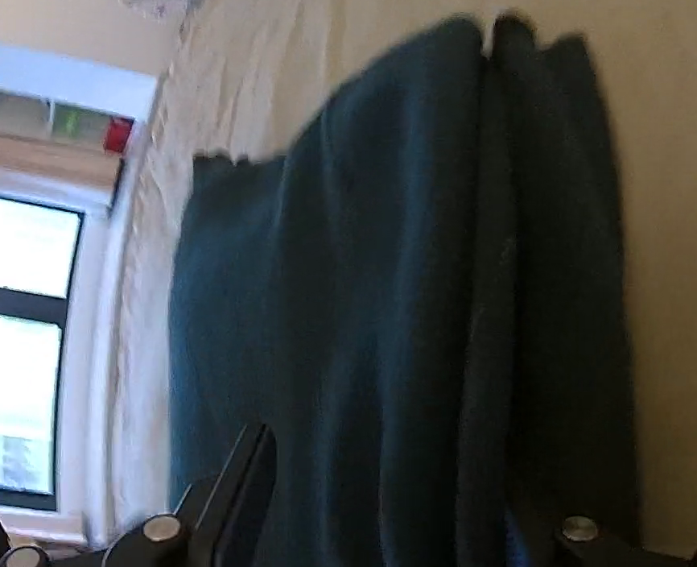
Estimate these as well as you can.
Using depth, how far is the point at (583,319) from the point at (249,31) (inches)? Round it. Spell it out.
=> Twenty-one inches.
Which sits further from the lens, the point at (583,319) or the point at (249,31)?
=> The point at (249,31).
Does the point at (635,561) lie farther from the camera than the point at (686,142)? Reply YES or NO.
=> NO.
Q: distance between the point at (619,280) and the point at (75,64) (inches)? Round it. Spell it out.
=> Eighty-four inches.
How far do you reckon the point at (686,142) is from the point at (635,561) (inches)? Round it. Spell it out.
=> Four inches.
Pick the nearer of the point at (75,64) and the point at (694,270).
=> The point at (694,270).
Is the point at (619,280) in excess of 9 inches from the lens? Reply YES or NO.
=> NO.
